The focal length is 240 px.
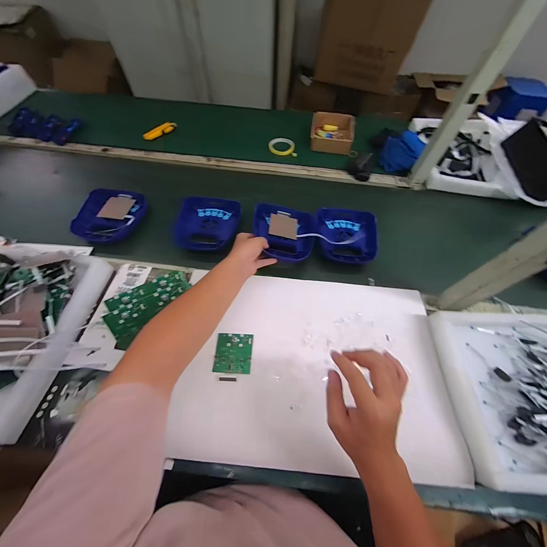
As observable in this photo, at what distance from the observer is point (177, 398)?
0.416 metres

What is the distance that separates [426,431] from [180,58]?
7.533ft

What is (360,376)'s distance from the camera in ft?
0.980

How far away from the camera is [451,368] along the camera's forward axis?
45.8 centimetres

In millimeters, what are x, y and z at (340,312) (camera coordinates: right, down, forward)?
(153, 89, 539)

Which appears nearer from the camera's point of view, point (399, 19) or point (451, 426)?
point (451, 426)

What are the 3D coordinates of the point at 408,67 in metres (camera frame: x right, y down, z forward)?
(0.989, -1.510, 1.738)

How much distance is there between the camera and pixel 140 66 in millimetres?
1681

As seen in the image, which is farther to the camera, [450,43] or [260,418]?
[450,43]

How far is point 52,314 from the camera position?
45.4 centimetres

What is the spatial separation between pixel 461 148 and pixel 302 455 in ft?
3.187

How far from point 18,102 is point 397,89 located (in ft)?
7.106

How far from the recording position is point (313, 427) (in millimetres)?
417

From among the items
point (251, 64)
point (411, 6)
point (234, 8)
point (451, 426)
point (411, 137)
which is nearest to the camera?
point (451, 426)

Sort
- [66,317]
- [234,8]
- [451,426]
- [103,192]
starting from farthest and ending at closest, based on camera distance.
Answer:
1. [234,8]
2. [103,192]
3. [66,317]
4. [451,426]

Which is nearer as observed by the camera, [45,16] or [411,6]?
[411,6]

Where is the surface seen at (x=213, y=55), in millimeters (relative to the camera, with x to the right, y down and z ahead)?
(-398, -1445, 1565)

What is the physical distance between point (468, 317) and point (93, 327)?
0.808m

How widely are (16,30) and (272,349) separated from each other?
9.028 feet

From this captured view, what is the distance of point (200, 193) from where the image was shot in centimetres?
80.7

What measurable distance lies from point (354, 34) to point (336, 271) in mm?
1686

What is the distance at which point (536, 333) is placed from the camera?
19.08 inches

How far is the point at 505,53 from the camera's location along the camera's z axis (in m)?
0.485
